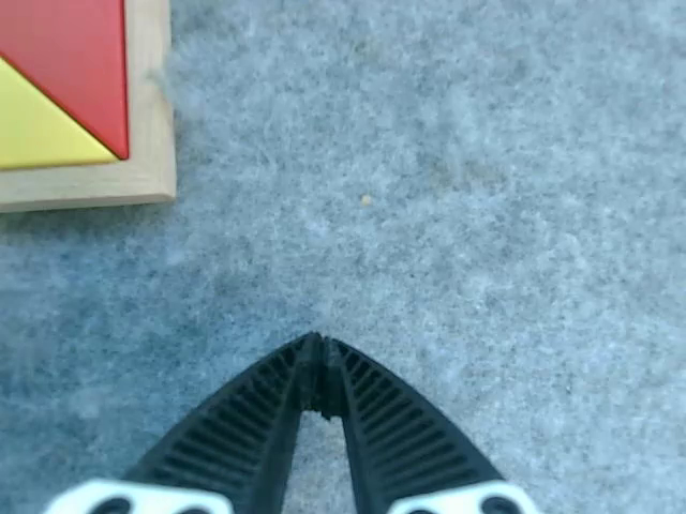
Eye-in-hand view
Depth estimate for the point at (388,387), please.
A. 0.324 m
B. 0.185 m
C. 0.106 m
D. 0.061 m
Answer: C.
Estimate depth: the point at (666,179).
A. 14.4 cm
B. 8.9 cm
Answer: A.
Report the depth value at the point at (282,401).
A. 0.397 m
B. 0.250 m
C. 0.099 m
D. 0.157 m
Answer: C.
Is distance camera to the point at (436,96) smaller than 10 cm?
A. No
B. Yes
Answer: A.
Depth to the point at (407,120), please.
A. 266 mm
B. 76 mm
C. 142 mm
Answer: C.
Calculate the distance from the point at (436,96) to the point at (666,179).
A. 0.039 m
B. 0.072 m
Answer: B.
